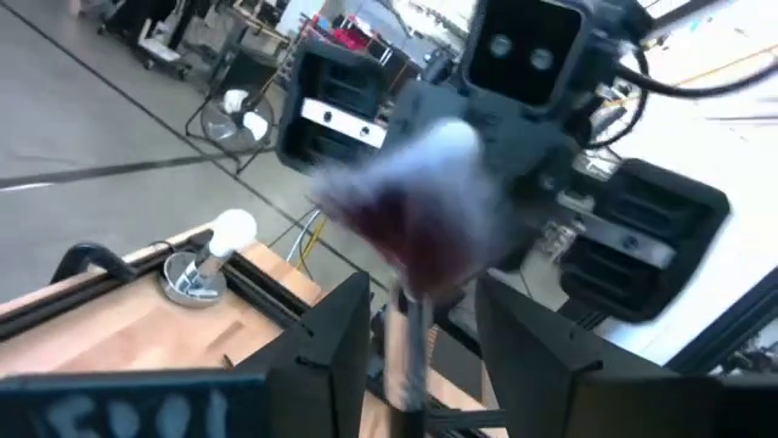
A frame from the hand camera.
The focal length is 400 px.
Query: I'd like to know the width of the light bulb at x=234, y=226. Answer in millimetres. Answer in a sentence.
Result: The light bulb at x=234, y=226 is roughly 73 mm across.
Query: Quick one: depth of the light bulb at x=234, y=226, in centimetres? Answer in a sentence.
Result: Measured from the camera, the light bulb at x=234, y=226 is 55.6 cm away.
